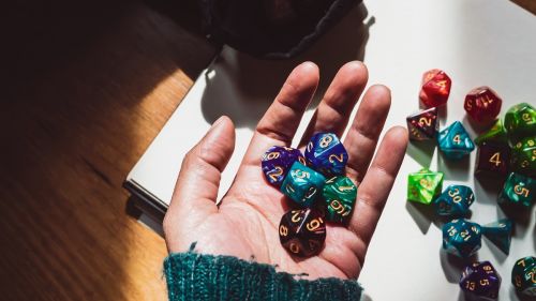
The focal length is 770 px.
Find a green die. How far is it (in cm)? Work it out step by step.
Location: (339, 198)
Endpoints: (338, 222), (341, 176)
Span in the image = √((341 − 338)² + (222 − 176)²) = 46 px
Real span ≈ 1.9 cm
Depth = focal length × real span / span in the image = 770 × 1.9 / 46 = 31.8 cm
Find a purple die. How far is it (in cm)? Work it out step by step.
Location: (279, 163)
Endpoints: (265, 175), (296, 149)
Span in the image = √((296 − 265)² + (175 − 149)²) = 40 px
Real span ≈ 1.7 cm
Depth = focal length × real span / span in the image = 770 × 1.7 / 40 = 32.7 cm
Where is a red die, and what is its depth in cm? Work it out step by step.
Location: (435, 88)
Endpoints: (431, 106), (438, 70)
Span in the image = √((438 − 431)² + (106 − 70)²) = 37 px
Real span ≈ 1.7 cm
Depth = focal length × real span / span in the image = 770 × 1.7 / 37 = 35.4 cm
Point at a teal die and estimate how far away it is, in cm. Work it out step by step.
Location: (302, 184)
Endpoints: (291, 167), (313, 201)
Span in the image = √((313 − 291)² + (201 − 167)²) = 40 px
Real span ≈ 1.7 cm
Depth = focal length × real span / span in the image = 770 × 1.7 / 40 = 32.7 cm
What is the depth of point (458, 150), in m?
0.35
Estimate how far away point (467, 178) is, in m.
0.35
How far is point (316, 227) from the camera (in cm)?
30.8
